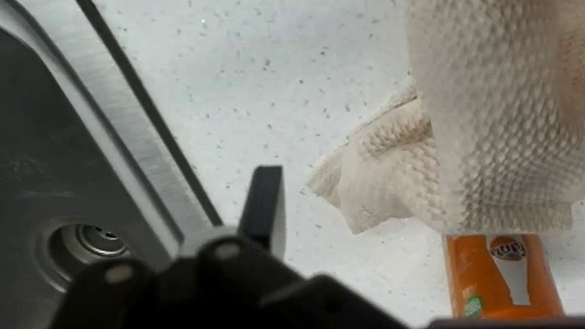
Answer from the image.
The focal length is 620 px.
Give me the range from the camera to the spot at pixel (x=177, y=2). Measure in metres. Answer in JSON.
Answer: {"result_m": 0.324}
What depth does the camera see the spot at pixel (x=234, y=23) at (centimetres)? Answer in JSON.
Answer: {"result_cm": 32.6}
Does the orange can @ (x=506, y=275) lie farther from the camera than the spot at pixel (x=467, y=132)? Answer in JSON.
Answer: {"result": true}
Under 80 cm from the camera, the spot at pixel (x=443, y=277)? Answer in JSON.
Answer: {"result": true}
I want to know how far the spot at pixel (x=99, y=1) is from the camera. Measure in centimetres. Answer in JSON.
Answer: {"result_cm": 32.9}
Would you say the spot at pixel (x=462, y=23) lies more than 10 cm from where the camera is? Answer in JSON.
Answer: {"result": true}
